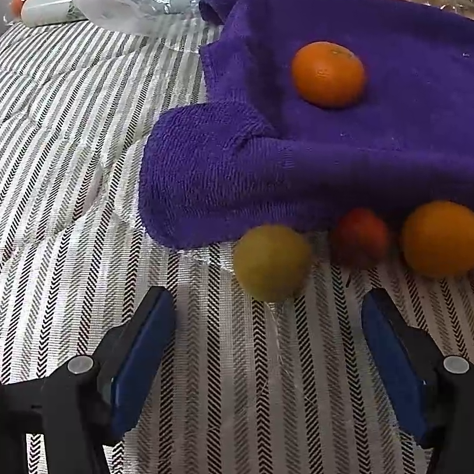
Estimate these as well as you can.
Q: Taking horizontal pixel position as a number rising toward the right, does the reddish fruit at <362, 236> score higher than the yellow-green fruit at <271, 262>? Return JSON.
A: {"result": "yes"}
Q: With x increasing to the right across the image, is the x-coordinate of the yellow-green fruit at <271, 262> less than that of the reddish fruit at <362, 236>? Return JSON.
A: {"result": "yes"}
